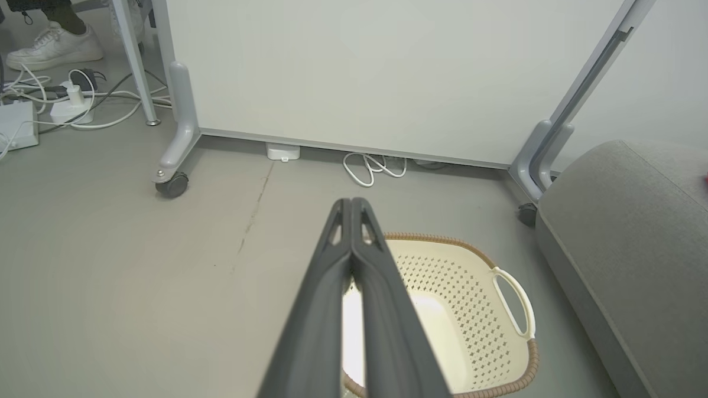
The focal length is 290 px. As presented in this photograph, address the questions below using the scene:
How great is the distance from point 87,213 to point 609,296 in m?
1.012

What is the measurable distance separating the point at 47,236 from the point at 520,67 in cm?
108.3

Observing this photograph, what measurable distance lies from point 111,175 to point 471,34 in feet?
2.965

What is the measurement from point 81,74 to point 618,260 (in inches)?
57.97

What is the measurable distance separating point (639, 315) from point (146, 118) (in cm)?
123.3

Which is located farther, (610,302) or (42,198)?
(42,198)

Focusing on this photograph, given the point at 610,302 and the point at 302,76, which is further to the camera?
the point at 302,76

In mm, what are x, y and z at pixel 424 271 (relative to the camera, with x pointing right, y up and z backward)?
(133, -138, -547)

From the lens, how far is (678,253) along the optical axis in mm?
382

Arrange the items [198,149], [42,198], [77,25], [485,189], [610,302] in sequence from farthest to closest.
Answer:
[77,25] → [485,189] → [198,149] → [42,198] → [610,302]

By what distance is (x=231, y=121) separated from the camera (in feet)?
2.426

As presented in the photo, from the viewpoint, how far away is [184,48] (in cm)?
61.1

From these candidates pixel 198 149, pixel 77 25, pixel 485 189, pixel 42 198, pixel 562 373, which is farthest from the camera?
pixel 77 25

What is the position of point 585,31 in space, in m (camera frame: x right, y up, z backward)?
(0.533, 0.385, -0.615)

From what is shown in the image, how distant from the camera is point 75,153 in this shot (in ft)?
2.343

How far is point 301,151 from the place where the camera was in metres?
0.877

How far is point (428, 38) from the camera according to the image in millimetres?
617

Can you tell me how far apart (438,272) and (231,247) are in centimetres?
41.5

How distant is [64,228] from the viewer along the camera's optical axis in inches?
22.22

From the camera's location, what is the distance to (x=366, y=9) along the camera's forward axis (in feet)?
1.885

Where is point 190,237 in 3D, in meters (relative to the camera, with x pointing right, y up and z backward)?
(-0.336, -0.080, -0.600)

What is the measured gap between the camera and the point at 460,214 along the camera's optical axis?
2.610 ft
